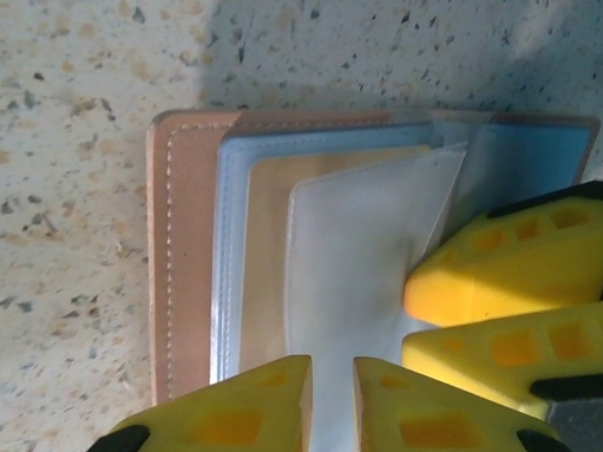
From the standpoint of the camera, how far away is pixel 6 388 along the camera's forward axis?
0.100 meters

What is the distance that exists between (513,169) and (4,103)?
0.142 m

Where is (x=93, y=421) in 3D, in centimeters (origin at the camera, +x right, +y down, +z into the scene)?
(-5.0, 4.7, 11.4)

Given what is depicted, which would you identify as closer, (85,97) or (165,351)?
(85,97)

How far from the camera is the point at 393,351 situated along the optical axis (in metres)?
0.155

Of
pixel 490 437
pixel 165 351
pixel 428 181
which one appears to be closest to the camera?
pixel 490 437

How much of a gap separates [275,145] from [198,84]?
0.020m

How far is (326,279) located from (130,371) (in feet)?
0.176

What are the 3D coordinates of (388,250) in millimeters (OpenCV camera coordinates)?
(26, 7, 134)

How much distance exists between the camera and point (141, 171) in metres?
0.095

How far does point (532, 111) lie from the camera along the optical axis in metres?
0.149

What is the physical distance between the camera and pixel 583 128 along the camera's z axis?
0.544ft

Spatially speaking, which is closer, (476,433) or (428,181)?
(476,433)

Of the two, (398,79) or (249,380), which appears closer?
(249,380)

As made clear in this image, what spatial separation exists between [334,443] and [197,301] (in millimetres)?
86

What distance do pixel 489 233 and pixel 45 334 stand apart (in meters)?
0.121

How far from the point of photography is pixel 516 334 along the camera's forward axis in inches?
4.11

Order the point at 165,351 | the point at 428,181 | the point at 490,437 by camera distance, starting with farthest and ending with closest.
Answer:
the point at 428,181 > the point at 165,351 > the point at 490,437

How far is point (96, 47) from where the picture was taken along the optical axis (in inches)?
3.24

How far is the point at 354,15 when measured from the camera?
0.104 m

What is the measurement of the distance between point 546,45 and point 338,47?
7.9 centimetres

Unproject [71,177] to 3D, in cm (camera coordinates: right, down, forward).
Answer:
(-4.4, -0.9, 8.9)

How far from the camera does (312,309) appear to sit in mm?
128
